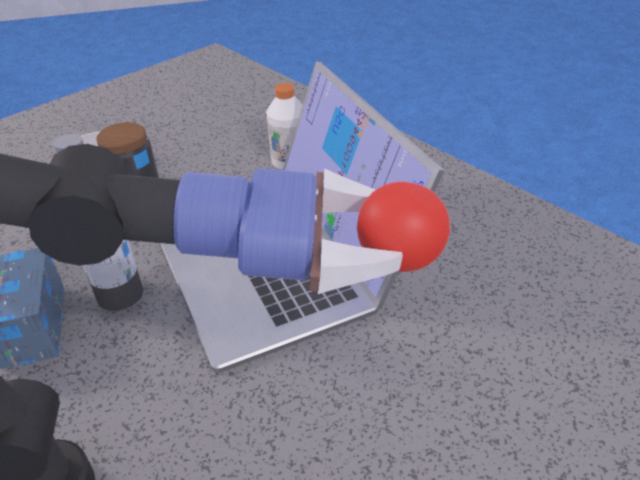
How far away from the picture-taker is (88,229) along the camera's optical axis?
41.8 centimetres

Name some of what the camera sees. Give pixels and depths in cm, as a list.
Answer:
- bottle (282,122): 96.3 cm

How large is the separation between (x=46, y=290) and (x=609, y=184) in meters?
2.018

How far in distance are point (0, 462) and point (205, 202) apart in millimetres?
288

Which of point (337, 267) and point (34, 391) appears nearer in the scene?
point (337, 267)

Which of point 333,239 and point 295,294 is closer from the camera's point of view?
point 295,294

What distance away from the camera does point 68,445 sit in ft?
1.969

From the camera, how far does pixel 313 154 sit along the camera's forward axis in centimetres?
89.0

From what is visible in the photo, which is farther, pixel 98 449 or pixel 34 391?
pixel 98 449

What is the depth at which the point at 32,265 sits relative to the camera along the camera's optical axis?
747mm

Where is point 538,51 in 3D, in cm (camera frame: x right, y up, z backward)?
(109.2, 94.2, -308.9)

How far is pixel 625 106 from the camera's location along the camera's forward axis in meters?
2.632

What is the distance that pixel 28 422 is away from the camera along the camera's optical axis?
1.679ft

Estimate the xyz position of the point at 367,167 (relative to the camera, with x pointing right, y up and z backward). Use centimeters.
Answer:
(6.0, 9.1, -77.6)

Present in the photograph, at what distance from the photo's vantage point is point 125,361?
0.723 meters

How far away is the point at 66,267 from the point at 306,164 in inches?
14.41

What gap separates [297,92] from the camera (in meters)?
1.233

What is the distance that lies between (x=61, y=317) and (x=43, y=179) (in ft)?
1.369
